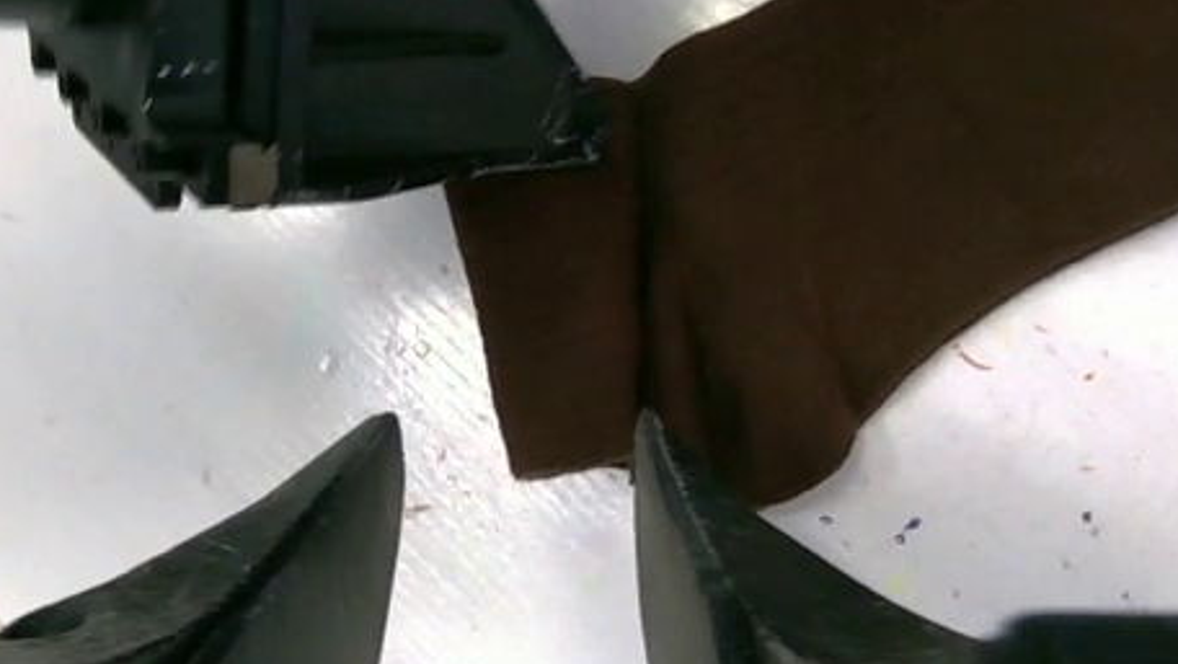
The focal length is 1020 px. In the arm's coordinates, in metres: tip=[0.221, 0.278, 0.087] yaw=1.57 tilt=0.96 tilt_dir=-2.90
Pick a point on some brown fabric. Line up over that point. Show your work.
Brown fabric: at (1101, 21)
Where the gripper would land: (624, 424)
Offset right in the image ≈ 0.092 m
Offset up in the image ≈ 0.078 m
Image right, in the arm's axes = (cos(yaw), sin(yaw)) = (cos(1.57), sin(1.57)) = (0.001, 1.000)
Image up, in the arm's axes = (-sin(yaw), cos(yaw)) = (-1.000, 0.001)
Move = offset right · image right + offset up · image up = 0.092 · (0.001, 1.000) + 0.078 · (-1.000, 0.001) = (-0.078, 0.092) m
Goal = tip + move = (0.221, 0.278) + (-0.078, 0.092) = (0.143, 0.370) m
Distance to move = √((-0.078)² + 0.092²) = 0.121 m
Lined up before moving (within 0.02 m)? 0.121 ≥ 0.02, so no
